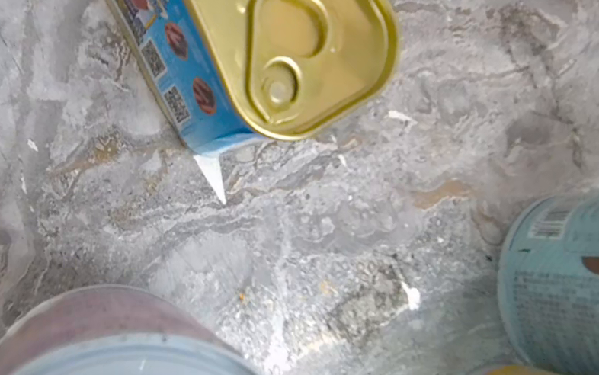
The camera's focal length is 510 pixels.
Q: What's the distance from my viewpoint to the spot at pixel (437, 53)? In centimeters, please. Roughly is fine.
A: 24 cm
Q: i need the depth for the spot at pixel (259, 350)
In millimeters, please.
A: 183 mm
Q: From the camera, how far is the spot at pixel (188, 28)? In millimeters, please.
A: 133 mm
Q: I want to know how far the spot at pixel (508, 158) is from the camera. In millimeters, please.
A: 254 mm
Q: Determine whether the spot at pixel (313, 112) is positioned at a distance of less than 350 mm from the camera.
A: yes
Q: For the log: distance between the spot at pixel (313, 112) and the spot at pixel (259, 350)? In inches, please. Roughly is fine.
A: 3 in
